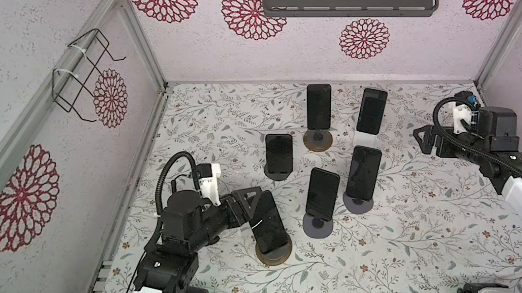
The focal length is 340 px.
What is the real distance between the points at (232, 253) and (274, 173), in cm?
23.6
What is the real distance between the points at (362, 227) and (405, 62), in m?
0.630
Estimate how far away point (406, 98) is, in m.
1.204
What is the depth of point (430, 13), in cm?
95.5
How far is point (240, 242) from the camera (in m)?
0.871
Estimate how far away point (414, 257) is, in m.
0.851
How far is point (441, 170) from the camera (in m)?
1.013
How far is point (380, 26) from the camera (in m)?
1.118
